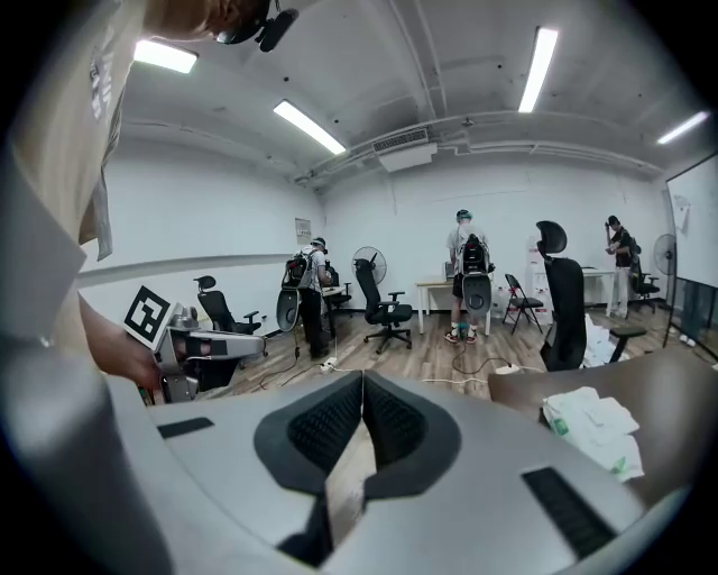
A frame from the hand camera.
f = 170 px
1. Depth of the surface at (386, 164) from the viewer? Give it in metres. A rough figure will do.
2.57 m
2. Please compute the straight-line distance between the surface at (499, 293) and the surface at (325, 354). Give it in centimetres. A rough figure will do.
287 cm
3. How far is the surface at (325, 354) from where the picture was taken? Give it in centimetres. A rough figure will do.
206 cm
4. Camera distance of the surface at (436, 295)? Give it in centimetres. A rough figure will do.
306 cm
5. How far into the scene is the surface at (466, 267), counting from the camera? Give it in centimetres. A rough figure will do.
171 cm
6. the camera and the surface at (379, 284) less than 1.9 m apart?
no
